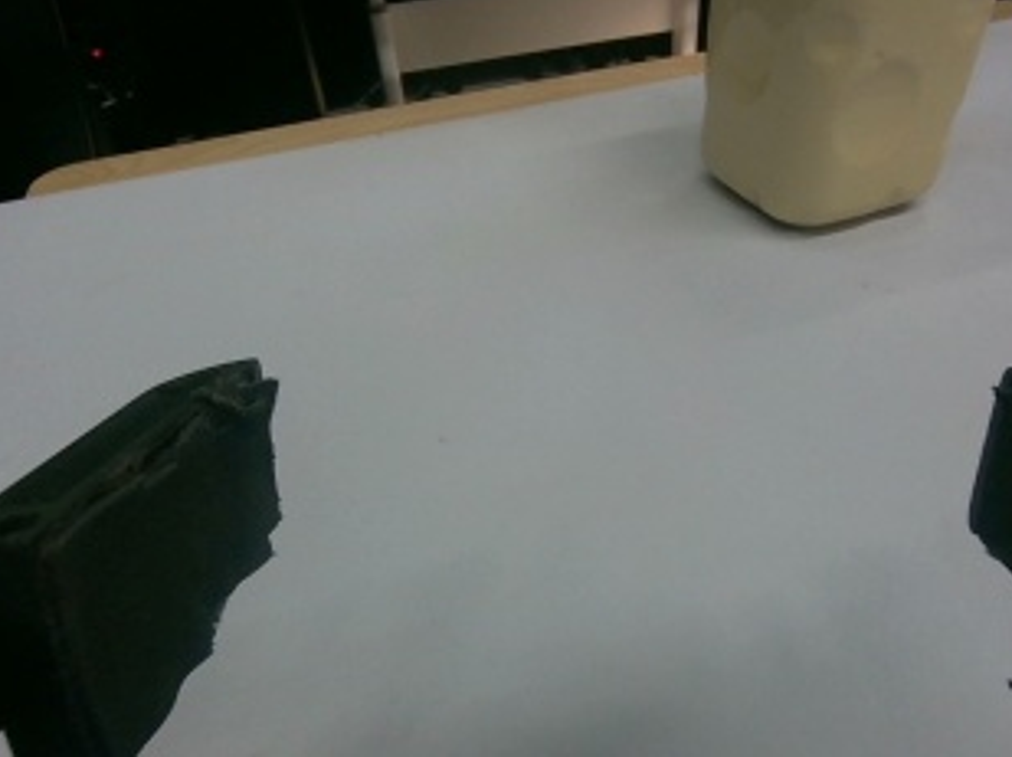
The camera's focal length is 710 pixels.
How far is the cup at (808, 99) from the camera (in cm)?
27.2
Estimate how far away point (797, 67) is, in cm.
25.4
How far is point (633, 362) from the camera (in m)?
0.238
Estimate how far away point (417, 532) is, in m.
0.189
